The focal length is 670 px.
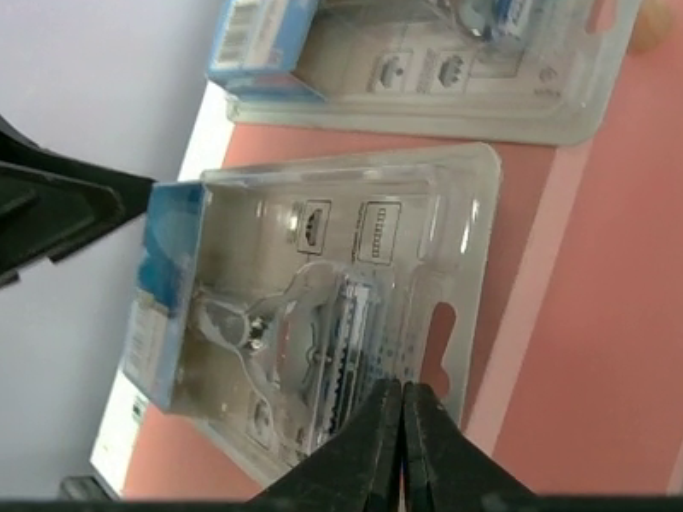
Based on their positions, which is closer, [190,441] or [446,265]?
[446,265]

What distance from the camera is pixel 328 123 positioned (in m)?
0.267

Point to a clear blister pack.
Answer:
(313, 320)

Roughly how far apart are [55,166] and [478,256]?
0.278 meters

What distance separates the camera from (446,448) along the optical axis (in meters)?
0.097

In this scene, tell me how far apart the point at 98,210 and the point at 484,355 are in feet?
0.683

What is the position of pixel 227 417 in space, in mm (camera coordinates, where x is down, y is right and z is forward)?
(60, -42, 251)

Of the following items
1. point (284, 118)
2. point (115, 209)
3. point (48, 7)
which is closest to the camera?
point (284, 118)

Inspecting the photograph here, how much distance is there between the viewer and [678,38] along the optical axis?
34.1 centimetres

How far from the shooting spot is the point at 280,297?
0.728 ft

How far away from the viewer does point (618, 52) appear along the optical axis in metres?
0.178

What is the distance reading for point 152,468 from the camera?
300mm

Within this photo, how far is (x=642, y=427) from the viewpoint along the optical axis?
30.2 cm

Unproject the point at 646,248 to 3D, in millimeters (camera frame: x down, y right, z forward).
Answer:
(-4, 153, 325)

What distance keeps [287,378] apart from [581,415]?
188 millimetres

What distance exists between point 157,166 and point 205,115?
0.086 metres

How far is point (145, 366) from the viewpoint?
281 mm

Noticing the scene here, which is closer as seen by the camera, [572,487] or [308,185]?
[308,185]
